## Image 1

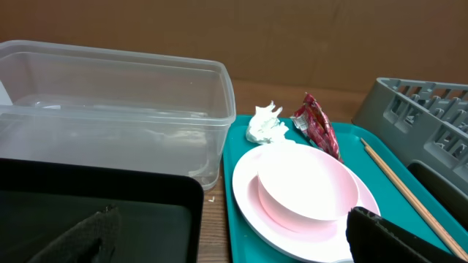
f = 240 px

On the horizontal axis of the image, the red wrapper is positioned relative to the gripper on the right.
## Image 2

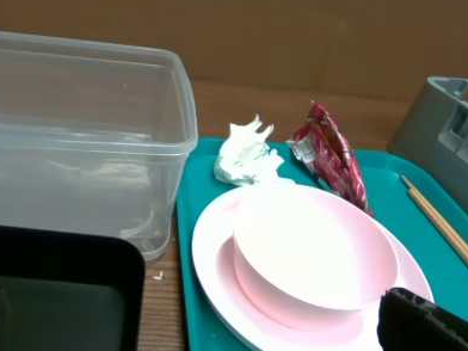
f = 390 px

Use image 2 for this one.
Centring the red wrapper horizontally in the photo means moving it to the left.
